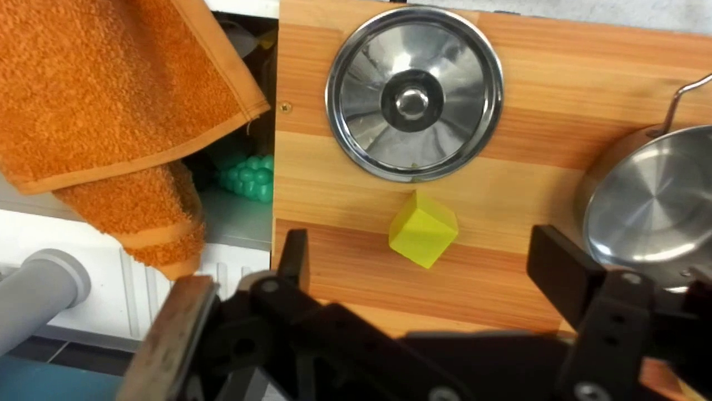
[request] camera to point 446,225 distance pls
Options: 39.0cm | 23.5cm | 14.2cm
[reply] 23.5cm
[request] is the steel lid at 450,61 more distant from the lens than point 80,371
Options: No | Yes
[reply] No
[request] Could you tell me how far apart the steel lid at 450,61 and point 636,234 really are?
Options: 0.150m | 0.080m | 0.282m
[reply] 0.150m
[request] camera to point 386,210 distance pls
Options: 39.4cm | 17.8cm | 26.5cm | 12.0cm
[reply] 26.5cm
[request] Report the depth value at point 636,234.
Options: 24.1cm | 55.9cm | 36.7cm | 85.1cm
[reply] 24.1cm
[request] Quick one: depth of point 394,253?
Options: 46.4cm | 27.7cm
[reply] 27.7cm
